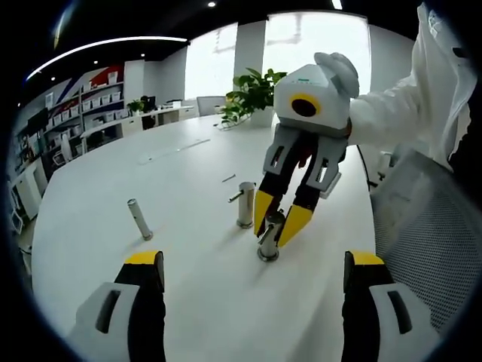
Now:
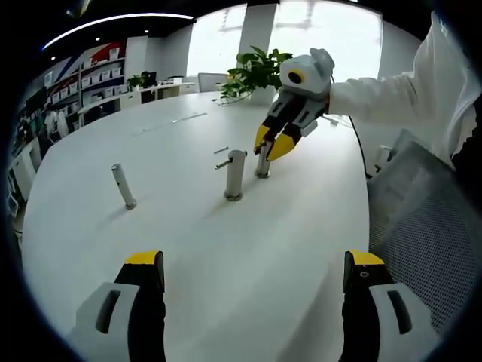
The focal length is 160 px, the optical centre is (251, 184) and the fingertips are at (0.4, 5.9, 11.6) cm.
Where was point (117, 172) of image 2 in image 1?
[134, 207]
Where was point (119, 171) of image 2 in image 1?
[135, 206]
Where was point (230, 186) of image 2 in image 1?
[242, 215]
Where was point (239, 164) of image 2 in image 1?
[249, 195]
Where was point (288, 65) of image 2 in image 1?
[292, 86]
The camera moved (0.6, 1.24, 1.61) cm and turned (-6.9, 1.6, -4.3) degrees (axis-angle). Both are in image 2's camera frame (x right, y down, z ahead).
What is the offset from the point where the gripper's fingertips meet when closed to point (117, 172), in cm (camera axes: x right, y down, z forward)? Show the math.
In image 1: (134, 207)
Lens distortion: too large to triangulate
Estimated depth ≈ 13.6 cm
Right of the camera ≈ -15.4 cm
Down from the camera ≈ -1.4 cm
Offset = (right, down, depth) - fingertips = (-15.4, -1.4, 13.6) - (0.4, 5.9, 11.6) = (-15.8, -7.3, 2.0) cm
Is that point where the fingertips would close? no
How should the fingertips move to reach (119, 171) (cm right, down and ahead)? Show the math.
In image 1: (135, 206)
Lens distortion: too large to triangulate
Estimated depth ≈ 13.7 cm
Right of the camera ≈ -15.3 cm
Down from the camera ≈ -1.4 cm
Offset = (right, down, depth) - fingertips = (-15.3, -1.4, 13.7) - (0.4, 5.9, 11.6) = (-15.7, -7.3, 2.1) cm
Is that point where the fingertips would close? no
